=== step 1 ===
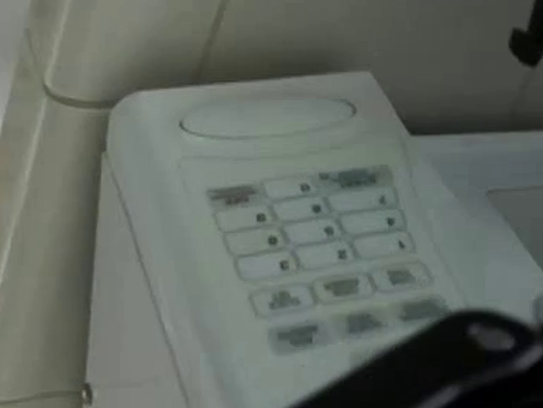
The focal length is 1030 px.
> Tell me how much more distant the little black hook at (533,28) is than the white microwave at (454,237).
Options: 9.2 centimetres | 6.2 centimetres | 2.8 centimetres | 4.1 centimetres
9.2 centimetres
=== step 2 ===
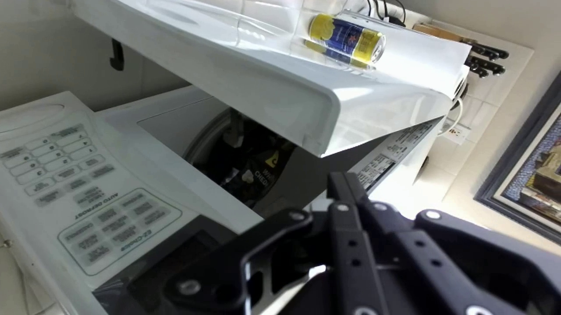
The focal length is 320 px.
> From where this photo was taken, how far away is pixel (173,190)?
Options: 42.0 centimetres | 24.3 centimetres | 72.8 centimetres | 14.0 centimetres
24.3 centimetres
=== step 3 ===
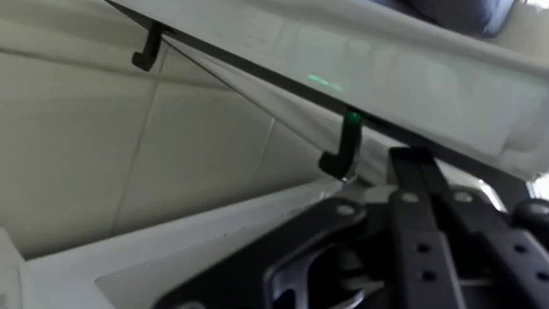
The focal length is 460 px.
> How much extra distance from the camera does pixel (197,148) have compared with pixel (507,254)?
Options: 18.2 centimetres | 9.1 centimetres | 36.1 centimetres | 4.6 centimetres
36.1 centimetres
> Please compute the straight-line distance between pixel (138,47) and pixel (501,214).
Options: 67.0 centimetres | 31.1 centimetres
31.1 centimetres
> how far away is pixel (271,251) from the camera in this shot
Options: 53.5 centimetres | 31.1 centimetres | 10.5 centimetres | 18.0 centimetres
10.5 centimetres
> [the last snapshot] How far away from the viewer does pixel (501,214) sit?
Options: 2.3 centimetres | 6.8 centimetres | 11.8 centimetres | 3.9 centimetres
11.8 centimetres
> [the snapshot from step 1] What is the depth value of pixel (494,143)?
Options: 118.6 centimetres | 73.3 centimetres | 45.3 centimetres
45.3 centimetres
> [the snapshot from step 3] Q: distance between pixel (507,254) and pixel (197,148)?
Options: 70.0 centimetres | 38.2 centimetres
38.2 centimetres
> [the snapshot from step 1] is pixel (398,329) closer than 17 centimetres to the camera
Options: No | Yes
No
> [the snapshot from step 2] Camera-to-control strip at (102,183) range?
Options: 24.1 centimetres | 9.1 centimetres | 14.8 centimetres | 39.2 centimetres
24.1 centimetres
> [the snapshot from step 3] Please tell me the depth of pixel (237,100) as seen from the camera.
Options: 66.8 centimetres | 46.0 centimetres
46.0 centimetres
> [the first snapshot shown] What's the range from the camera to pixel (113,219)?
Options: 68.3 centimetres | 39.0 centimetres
39.0 centimetres
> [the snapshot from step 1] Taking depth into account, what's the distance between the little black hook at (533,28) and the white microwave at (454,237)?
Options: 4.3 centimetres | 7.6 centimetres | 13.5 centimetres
13.5 centimetres
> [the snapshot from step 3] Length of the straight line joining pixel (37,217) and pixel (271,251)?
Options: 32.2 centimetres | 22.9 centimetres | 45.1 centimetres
32.2 centimetres
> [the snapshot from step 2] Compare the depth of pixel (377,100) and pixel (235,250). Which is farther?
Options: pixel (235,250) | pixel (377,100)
pixel (377,100)
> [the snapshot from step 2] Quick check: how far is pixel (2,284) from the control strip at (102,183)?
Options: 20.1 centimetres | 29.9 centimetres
29.9 centimetres
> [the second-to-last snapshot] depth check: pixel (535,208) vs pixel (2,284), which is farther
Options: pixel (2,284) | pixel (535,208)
pixel (535,208)
